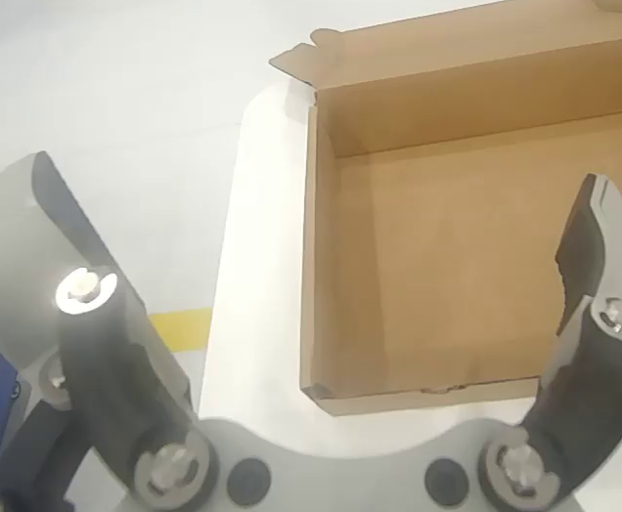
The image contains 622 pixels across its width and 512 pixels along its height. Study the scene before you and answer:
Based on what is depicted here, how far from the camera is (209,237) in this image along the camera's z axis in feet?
4.491

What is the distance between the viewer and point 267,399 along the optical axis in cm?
33.1

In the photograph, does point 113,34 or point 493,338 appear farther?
point 113,34

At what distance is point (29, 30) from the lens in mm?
2303

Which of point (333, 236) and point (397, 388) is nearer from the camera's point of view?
point (397, 388)

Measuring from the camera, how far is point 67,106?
187.3 centimetres

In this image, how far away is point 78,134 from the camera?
1.765 meters

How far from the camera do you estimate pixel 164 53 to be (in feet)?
6.180

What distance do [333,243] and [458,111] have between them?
152 mm

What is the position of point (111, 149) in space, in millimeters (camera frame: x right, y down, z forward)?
(-706, -376, 1669)

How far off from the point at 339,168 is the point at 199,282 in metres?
0.975

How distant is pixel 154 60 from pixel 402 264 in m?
1.876

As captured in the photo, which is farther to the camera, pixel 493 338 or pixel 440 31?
pixel 440 31

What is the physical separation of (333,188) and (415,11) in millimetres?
1509

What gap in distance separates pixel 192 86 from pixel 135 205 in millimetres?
532

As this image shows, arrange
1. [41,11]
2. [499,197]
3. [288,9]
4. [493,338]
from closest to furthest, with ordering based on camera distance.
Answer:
1. [493,338]
2. [499,197]
3. [288,9]
4. [41,11]

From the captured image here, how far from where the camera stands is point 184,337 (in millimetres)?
1254

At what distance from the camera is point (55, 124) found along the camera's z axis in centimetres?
183.7

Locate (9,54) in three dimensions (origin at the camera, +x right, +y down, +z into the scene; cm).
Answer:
(-149.5, -97.6, 223.1)

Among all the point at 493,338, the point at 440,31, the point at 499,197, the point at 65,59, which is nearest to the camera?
the point at 493,338

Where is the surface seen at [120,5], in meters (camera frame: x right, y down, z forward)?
(-0.964, -1.235, 2.202)

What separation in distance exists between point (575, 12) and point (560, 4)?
0.241 feet

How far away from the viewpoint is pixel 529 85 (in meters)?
0.344
